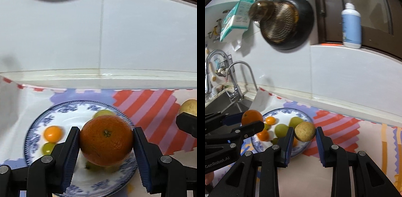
More than 20 cm between the camera and the large orange @ <106, 141>?
[A] No
[B] Yes
[A] No
If you stretched a string from the large orange @ <106, 141> straight to point <189, 23>, how long would it be?
[A] 10.2 cm
[B] 5.5 cm
[C] 35.1 cm
[D] 18.9 cm
[C] 35.1 cm
Which is nearer to us in this shot, point <70, 11> or point <85, 139>?
[A] point <85, 139>
[B] point <70, 11>
[A] point <85, 139>
For this image, is the blue-patterned plate @ <38, 141> less than 20 cm away from the camera?
[A] No
[B] Yes
[A] No
Need the closer of point <162, 159> and point <57, 93> to the camera.
[A] point <57, 93>
[B] point <162, 159>
[B] point <162, 159>
Where along the depth axis is point <189, 23>, counting from the camera?
[A] 50.5 cm
[B] 28.8 cm
[B] 28.8 cm
Which lies at the greater depth: point <71, 1> or point <138, 58>?
[A] point <138, 58>
[B] point <71, 1>
[A] point <138, 58>
distance from the blue-patterned plate @ <38, 141> to point <57, 93>?
[A] 20.0 cm
[B] 14.1 cm
[C] 9.9 cm
[B] 14.1 cm
